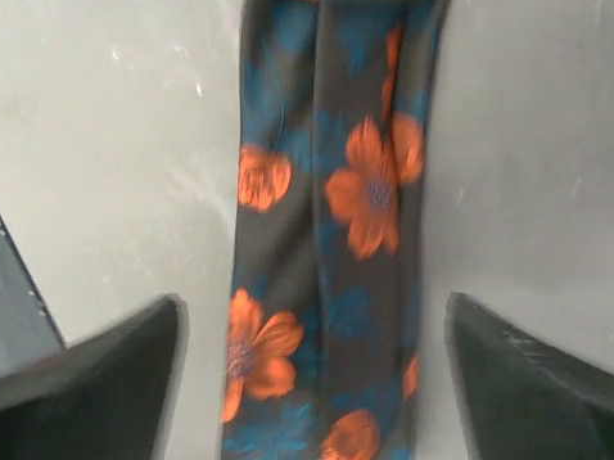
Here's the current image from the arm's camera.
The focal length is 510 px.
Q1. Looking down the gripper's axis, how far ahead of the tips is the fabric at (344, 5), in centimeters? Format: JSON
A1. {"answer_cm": 7.1}

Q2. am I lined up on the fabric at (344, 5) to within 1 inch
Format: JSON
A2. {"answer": false}

